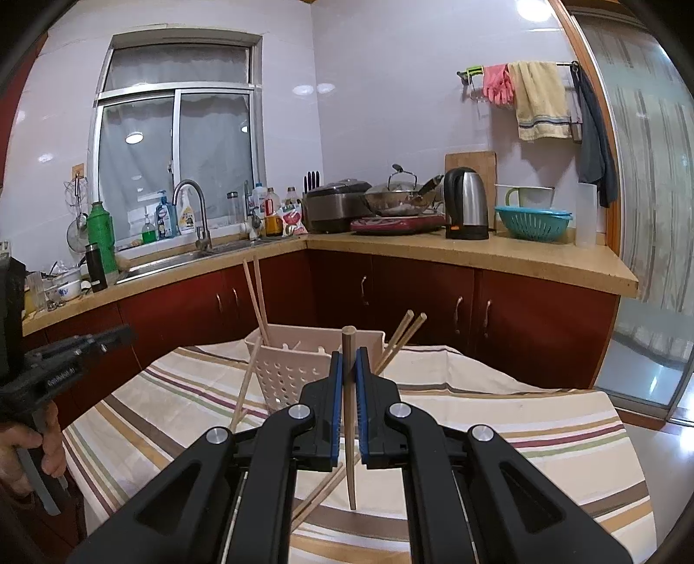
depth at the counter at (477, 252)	58 centimetres
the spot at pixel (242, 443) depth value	7 centimetres
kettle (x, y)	(466, 204)
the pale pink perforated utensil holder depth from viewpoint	32 centimetres
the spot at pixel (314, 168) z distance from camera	170 centimetres
